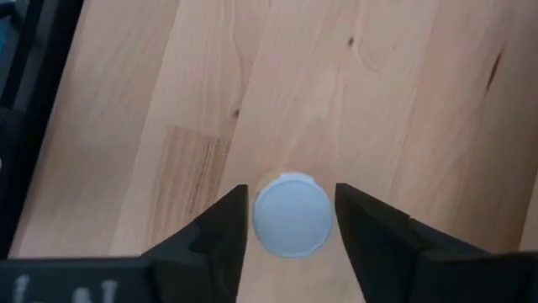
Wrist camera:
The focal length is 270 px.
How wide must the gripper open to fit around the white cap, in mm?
About 25 millimeters.

